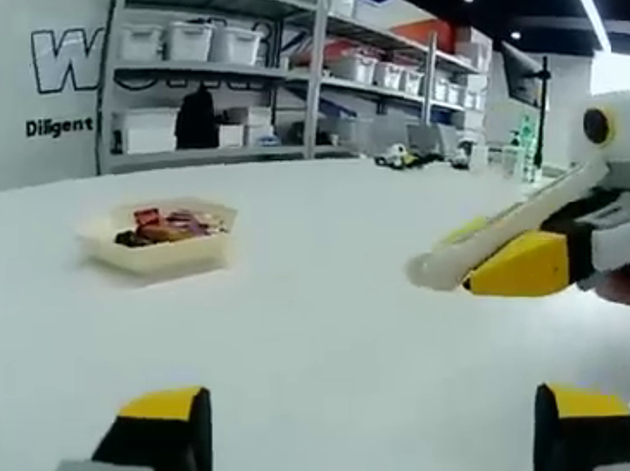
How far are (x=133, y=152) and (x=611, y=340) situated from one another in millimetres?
2260

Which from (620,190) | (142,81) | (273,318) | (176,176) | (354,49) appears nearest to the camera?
(620,190)

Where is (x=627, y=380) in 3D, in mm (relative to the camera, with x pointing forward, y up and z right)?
(178, -111, 225)

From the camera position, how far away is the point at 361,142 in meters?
2.887

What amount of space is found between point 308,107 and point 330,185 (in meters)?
1.758

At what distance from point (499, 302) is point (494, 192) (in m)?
0.750

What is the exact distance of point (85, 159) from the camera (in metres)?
2.147

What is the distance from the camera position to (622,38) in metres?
3.289

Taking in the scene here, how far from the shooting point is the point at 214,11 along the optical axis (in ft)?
7.852

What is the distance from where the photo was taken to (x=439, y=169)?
1.364 metres

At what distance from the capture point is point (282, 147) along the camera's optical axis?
8.317ft

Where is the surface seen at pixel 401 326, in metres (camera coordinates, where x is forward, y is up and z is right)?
(0.279, -0.073, 0.067)

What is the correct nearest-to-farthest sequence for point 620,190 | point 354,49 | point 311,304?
point 620,190 < point 311,304 < point 354,49

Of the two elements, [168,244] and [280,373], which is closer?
[280,373]

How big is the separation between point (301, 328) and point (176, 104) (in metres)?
2.663

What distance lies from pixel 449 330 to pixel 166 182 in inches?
31.51

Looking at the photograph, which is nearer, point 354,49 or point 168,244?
point 168,244

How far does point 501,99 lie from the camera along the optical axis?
475.2 centimetres

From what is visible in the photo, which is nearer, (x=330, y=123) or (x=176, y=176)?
(x=176, y=176)

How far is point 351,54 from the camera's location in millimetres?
2842

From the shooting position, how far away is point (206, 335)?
0.840 ft

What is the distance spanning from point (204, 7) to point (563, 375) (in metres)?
2.983

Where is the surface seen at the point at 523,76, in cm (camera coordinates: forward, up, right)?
(173.5, 94.5, 119.6)
